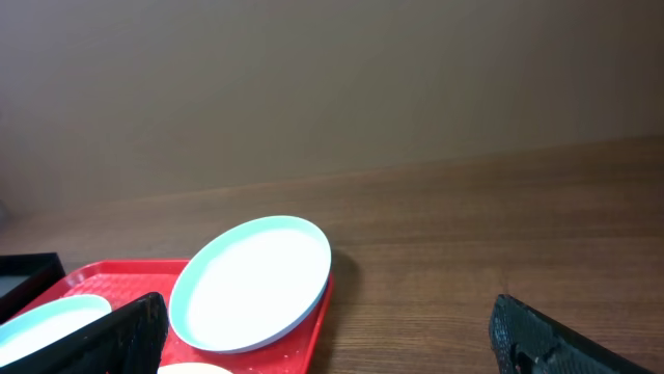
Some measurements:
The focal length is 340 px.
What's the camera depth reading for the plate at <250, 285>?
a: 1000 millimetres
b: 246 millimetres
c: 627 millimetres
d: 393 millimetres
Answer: d
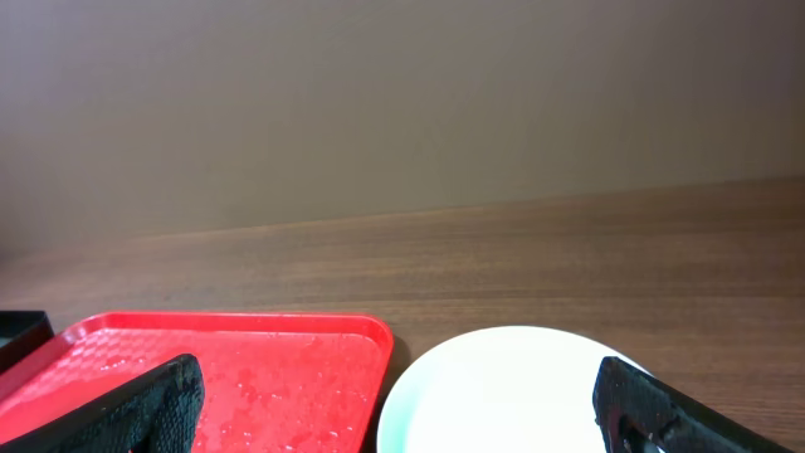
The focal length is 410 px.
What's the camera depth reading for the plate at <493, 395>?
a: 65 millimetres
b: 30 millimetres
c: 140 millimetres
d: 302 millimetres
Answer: d
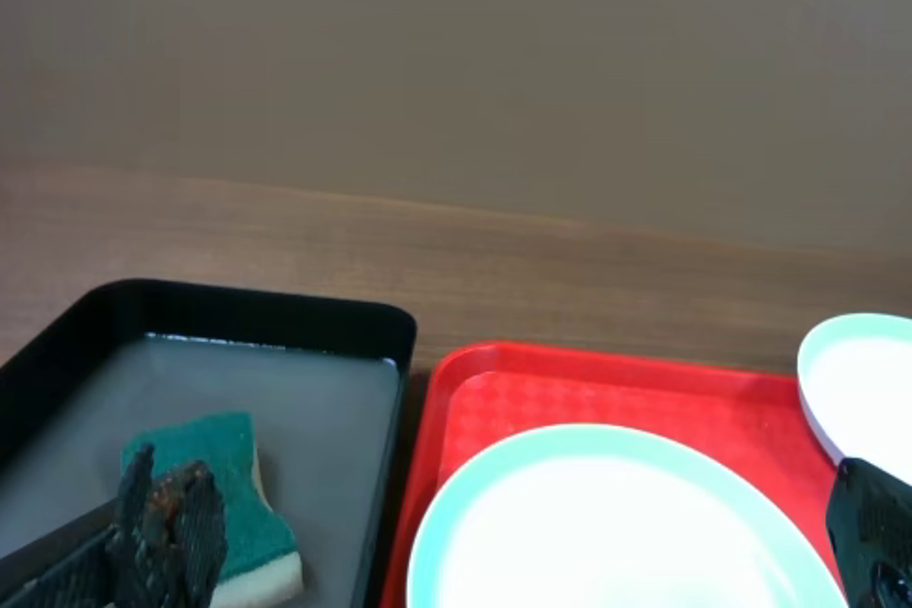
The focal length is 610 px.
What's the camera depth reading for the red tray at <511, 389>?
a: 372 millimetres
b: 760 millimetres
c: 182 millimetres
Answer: a
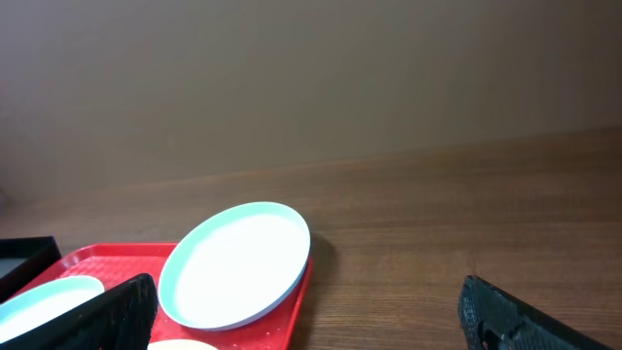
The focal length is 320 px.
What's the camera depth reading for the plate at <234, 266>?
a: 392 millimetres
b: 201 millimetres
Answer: a
